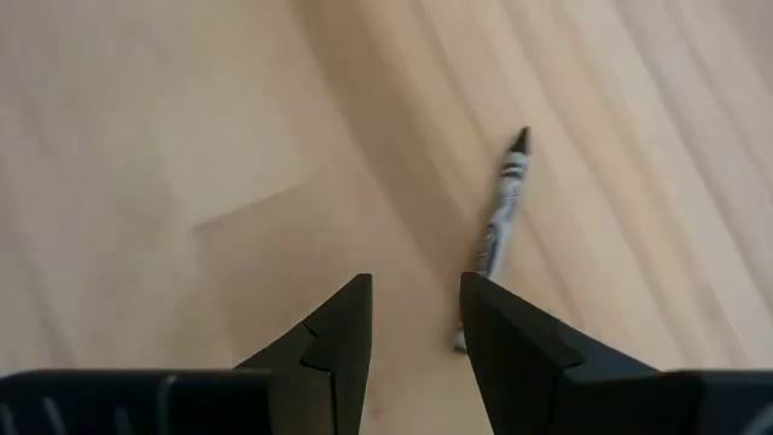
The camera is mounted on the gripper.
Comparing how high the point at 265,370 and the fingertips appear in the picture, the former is lower.
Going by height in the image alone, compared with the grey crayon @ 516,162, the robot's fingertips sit lower.
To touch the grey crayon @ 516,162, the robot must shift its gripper 43 mm to the right, 22 mm up and 62 mm forward.
